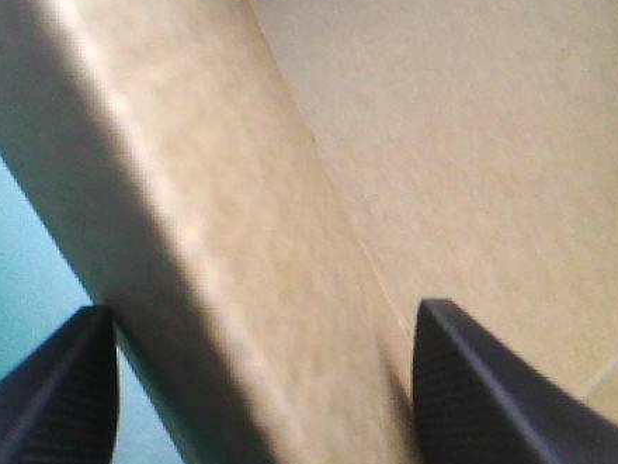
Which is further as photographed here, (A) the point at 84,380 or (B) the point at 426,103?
(B) the point at 426,103

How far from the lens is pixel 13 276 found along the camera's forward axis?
44.9cm

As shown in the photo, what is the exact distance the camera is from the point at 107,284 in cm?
11.7

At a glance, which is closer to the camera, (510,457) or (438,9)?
(510,457)

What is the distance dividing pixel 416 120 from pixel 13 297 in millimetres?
349

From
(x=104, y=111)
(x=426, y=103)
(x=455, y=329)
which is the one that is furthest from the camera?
(x=426, y=103)

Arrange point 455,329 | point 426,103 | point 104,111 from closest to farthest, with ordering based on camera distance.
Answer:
point 104,111, point 455,329, point 426,103

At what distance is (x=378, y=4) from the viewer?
173 millimetres

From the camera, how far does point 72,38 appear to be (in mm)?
75

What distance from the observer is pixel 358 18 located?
0.559ft

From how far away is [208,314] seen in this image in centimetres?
8.2

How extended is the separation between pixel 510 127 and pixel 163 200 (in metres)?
0.137

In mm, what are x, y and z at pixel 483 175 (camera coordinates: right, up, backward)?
(47, 15, -190)

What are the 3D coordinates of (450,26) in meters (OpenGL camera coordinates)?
(0.037, 0.054, -0.183)

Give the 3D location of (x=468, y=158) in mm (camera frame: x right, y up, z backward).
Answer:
(42, 20, -187)

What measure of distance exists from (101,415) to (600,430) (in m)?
0.069

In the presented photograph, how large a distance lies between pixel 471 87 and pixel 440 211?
35 mm

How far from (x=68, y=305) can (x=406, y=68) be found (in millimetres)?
335

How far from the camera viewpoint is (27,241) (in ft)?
1.516

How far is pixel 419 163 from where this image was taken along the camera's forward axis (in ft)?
0.590

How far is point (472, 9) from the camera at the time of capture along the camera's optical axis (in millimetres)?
186

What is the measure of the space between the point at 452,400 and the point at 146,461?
1.123ft

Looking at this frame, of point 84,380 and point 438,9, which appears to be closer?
point 84,380
